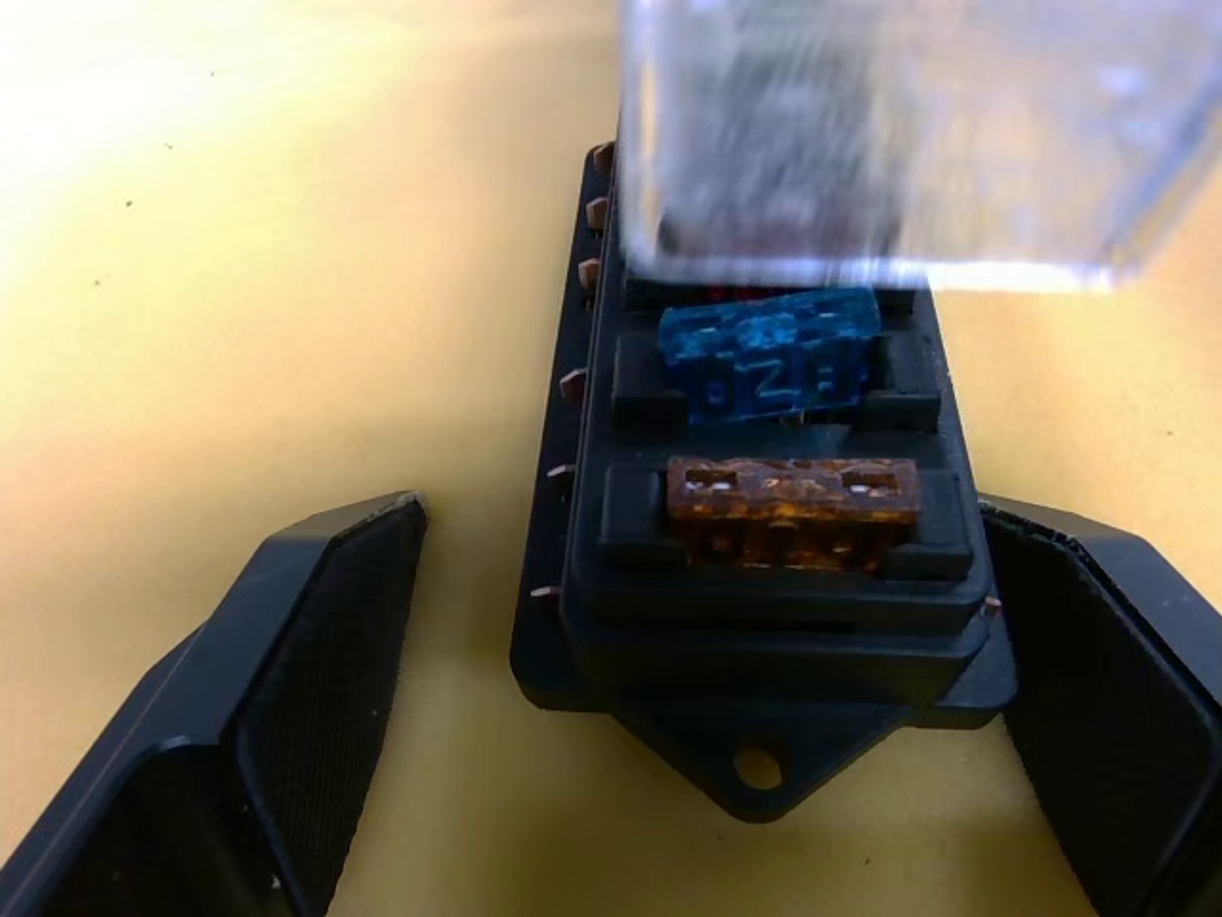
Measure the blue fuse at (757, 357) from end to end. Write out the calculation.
Real size ≈ 2.1 cm
Endpoints: (668, 368), (869, 344)
Size in pixels = √((869 - 668)² + (368 - 344)²) = 202 px
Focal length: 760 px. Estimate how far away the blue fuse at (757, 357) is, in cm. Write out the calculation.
Depth = focal length · real size / size in pixels = 760 · 2.1 / 202 = 7.9 cm
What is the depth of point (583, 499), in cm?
7.3
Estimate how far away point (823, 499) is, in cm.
6.4
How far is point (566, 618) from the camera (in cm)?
7.0
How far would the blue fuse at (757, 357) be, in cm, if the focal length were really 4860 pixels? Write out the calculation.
Depth = focal length · real size / size in pixels = 4860 · 2.1 / 202 = 50.5 cm
